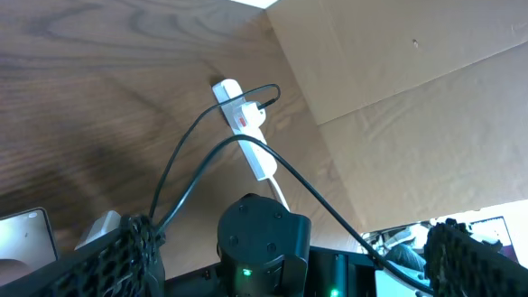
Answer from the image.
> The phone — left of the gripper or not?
yes
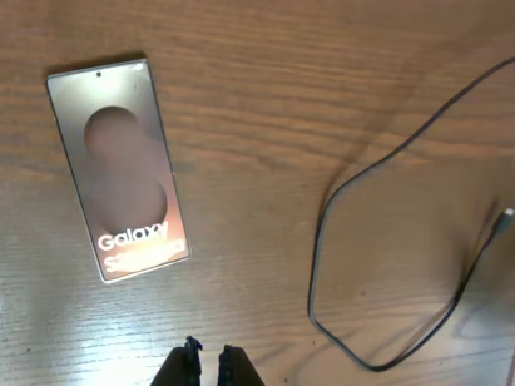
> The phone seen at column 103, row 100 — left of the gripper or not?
yes
